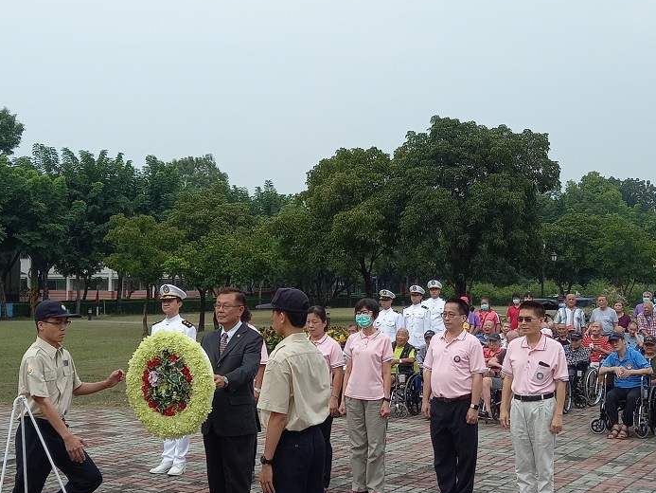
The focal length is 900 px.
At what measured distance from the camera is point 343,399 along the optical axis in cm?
974

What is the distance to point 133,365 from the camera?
6861mm

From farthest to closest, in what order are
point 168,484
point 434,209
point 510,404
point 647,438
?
1. point 434,209
2. point 647,438
3. point 168,484
4. point 510,404

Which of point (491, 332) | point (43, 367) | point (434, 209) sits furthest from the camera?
point (434, 209)

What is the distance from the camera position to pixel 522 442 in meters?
8.16

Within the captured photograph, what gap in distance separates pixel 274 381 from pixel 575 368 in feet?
39.1

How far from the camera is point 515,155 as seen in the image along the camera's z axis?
118 feet

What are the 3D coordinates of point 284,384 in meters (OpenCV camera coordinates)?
(-0.28, 0.87, 5.72)

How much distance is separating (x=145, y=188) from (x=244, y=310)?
203 ft

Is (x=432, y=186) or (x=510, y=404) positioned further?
(x=432, y=186)

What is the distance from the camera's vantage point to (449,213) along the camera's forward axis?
34.8m

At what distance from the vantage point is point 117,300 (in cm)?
6799

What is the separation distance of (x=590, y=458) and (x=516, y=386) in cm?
412

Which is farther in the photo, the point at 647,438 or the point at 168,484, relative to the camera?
the point at 647,438

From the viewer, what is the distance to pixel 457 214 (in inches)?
1370

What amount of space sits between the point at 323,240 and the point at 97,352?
53.1ft

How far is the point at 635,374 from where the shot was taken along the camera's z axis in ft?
43.9

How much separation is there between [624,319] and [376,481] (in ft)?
39.4

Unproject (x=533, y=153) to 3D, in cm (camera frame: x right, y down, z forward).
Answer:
(829, -375, 3639)

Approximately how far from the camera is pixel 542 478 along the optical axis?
314 inches

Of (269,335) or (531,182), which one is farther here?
(531,182)

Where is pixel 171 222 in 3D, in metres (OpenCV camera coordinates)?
(-10.12, -1.56, 58.68)

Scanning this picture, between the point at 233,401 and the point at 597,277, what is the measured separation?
50546 millimetres
